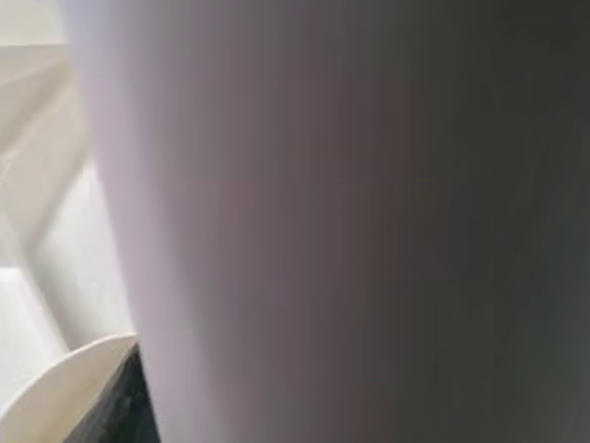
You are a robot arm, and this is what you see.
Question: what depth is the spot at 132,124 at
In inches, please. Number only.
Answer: 2.1

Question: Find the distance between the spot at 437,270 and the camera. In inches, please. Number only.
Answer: 1.9

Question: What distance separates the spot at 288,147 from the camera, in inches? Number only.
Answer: 1.8

